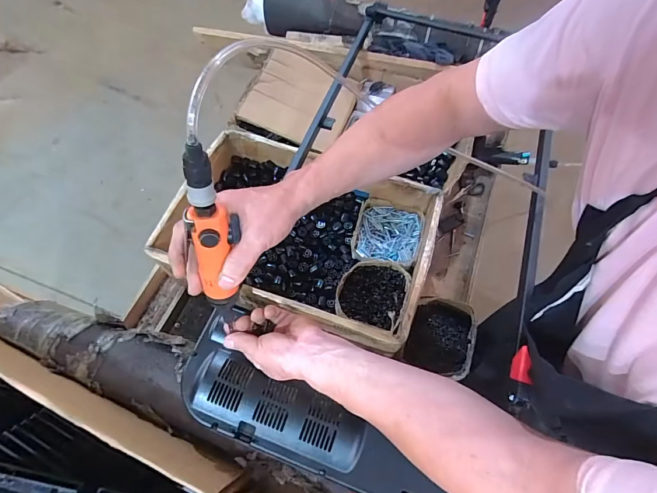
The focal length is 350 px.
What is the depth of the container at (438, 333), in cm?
74.1
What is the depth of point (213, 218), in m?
0.35
